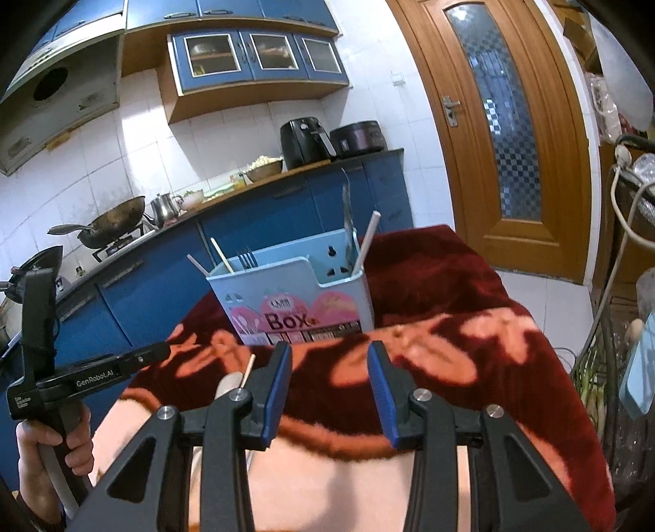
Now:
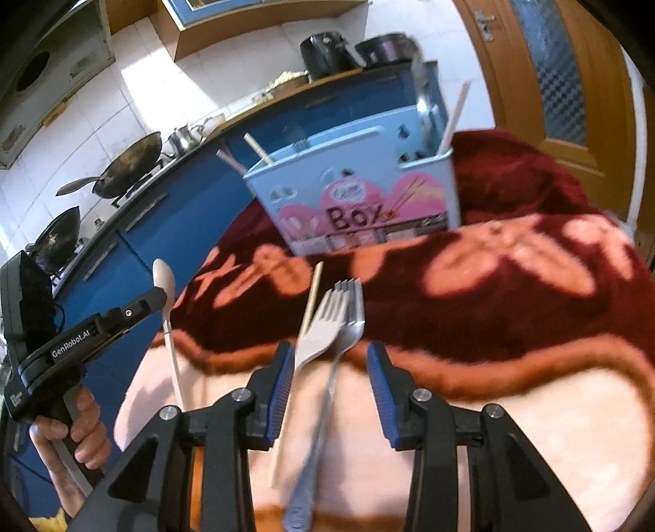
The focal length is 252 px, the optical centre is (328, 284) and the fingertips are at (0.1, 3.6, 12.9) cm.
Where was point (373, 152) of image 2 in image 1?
[299, 275]
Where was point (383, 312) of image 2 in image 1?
[297, 396]
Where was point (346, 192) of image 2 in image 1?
[279, 303]
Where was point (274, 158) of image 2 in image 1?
[231, 263]
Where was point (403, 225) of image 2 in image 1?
[323, 329]
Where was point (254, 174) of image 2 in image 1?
[213, 278]
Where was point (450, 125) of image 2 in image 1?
[363, 250]
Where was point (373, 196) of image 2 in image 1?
[299, 307]
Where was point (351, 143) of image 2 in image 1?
[283, 267]
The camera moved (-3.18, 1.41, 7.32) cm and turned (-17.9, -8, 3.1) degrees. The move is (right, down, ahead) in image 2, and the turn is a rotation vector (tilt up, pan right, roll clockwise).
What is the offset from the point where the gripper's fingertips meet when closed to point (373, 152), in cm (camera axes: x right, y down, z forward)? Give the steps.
In image 1: (299, 275)
Lens distortion: too large to triangulate
Depth by eye ≈ 17.4 cm
Right of the camera ≈ 3.5 cm
Down from the camera ≈ -10.2 cm
Offset = (right, down, depth) - fingertips = (3.5, -10.2, 17.4) - (0.1, 3.6, 12.9) = (3.4, -13.8, 4.5) cm
Would the fingertips close on that exact spot? no
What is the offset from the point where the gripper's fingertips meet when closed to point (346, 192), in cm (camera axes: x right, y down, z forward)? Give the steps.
In image 1: (279, 303)
Lens distortion: too large to triangulate
Depth by eye ≈ 20.5 cm
Right of the camera ≈ 1.6 cm
Down from the camera ≈ -7.9 cm
Offset = (right, down, depth) - fingertips = (1.6, -7.9, 20.5) - (0.1, 3.6, 12.9) = (1.5, -11.5, 7.6) cm
Would the fingertips close on that exact spot? no
